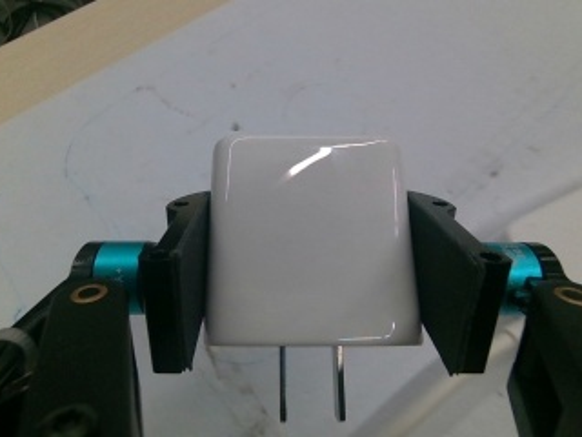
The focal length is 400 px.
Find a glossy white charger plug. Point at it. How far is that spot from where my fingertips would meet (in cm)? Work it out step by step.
Where the fingertips would meet: pixel (304, 244), depth ≈ 11.4 cm
Glossy white charger plug: pixel (311, 277), depth ≈ 9.1 cm
Forward = object depth − fingertip depth = 9.1 − 11.4 = -2.3 cm
Right of the fingertips ≈ 0.0 cm
Down from the fingertips ≈ 0.6 cm
Total distance = √(forward² + right² + down²) = √((-2.3)² + 0.0² + 0.6²) = 2.4 cm
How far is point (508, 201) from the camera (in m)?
0.21
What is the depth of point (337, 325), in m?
0.09
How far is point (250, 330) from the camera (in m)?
0.09
